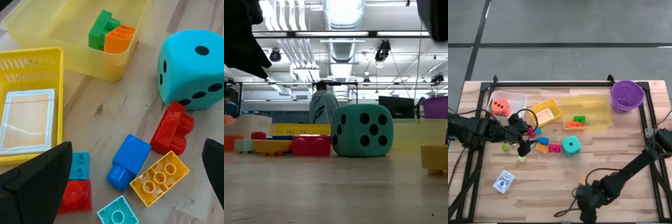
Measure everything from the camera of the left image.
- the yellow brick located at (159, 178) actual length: 6.4 centimeters
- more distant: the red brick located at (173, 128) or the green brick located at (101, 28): The green brick
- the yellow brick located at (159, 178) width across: 3.1 centimeters
